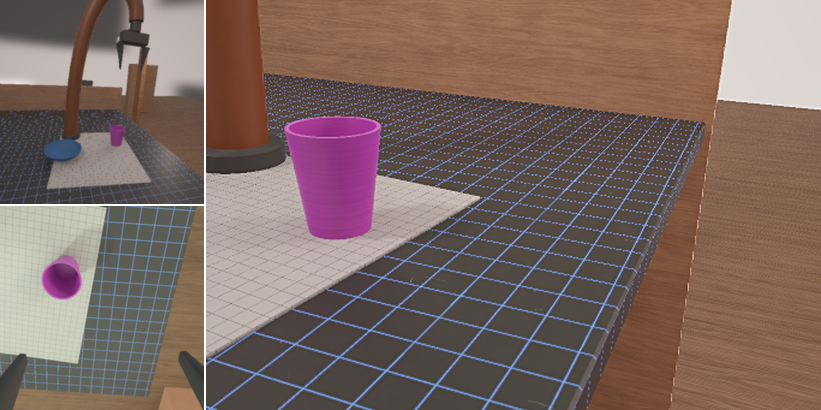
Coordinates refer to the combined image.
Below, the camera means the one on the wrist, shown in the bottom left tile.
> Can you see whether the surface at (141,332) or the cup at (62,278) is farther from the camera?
The surface at (141,332), it's more distant.
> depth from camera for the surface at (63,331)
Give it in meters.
Approximately 0.532m.
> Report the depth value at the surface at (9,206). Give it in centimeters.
About 41.2cm.
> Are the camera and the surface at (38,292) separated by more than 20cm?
yes
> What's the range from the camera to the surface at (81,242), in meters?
It's 0.445m away.
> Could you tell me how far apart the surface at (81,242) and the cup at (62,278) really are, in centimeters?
~7.8cm
